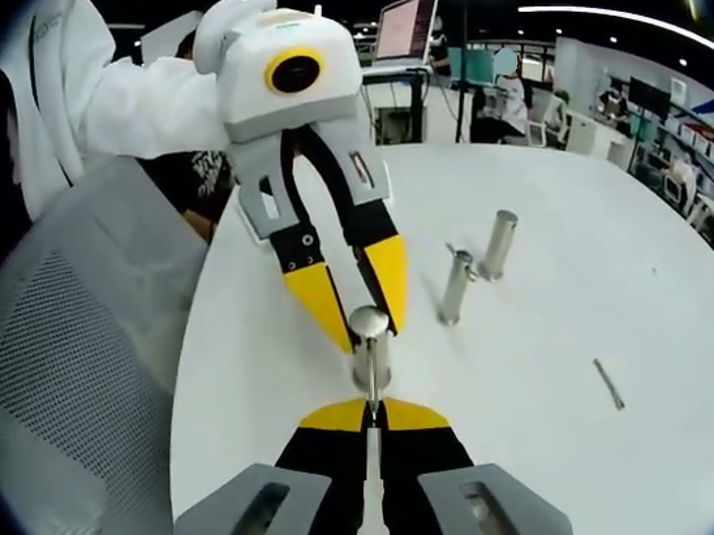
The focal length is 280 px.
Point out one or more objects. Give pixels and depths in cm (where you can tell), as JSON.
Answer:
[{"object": "spare cotter pin", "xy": [610, 382]}, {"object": "short upright metal pin", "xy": [369, 345], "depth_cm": 13.0}, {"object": "office chair", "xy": [71, 352]}, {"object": "thin cotter pin", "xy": [371, 391]}]

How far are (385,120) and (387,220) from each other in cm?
266.0

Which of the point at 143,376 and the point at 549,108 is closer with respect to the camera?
the point at 143,376

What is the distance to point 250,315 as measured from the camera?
223 millimetres

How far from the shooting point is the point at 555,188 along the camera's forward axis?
0.402m

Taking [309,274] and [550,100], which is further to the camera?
[550,100]

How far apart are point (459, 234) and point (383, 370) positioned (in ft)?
0.644

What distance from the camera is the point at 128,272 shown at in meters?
0.197

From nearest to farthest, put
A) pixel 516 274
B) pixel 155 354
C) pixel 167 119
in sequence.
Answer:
pixel 167 119
pixel 155 354
pixel 516 274

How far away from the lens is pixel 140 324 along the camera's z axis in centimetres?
19.1

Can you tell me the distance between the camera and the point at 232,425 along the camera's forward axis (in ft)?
0.490

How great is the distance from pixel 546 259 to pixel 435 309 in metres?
0.157

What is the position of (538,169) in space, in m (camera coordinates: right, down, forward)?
(0.383, -0.211, 0.468)

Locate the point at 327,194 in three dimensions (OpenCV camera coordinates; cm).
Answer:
(-4.2, -10.4, 38.4)

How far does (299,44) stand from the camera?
0.288ft

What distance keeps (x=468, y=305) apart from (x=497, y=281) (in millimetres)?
46

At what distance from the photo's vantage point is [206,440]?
0.455 feet

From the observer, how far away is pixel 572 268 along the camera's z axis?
24.2cm
